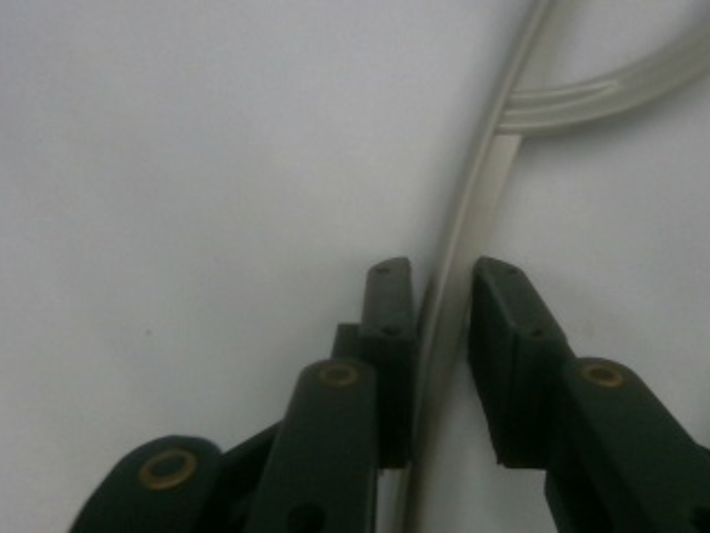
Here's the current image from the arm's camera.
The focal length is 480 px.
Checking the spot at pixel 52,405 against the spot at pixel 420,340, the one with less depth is the spot at pixel 420,340.
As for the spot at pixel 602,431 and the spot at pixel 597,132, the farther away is the spot at pixel 597,132.
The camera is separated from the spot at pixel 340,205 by 4.6 inches.
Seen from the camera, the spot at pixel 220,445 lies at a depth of 4.6 inches.
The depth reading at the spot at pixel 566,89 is 4.3 inches.
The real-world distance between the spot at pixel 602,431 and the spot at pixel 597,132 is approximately 3.2 inches.
